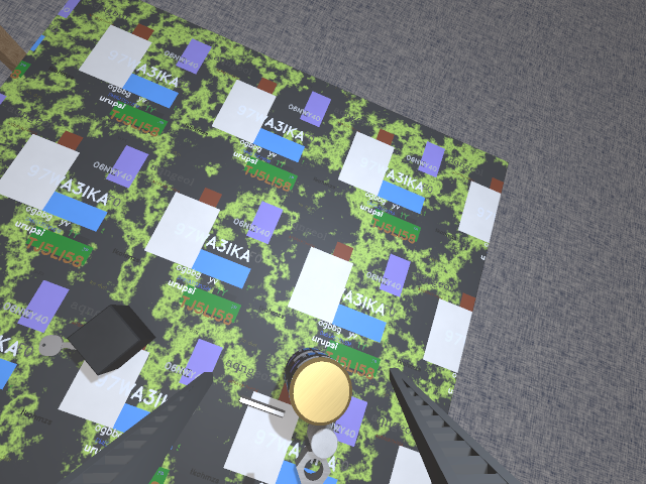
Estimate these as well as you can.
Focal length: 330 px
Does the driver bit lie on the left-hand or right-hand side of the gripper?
Left.
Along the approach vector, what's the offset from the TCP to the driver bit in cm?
Around 27.9 centimetres.
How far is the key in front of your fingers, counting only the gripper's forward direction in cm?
Around 26.9 centimetres.
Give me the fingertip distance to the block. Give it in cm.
Around 33.6 centimetres.
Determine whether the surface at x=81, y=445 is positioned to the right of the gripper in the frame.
Nope.
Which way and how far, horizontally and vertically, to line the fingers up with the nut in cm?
Right 0.1 centimetres, down 25.6 centimetres.
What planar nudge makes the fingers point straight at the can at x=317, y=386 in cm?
Right 0.5 centimetres, down 10.2 centimetres.
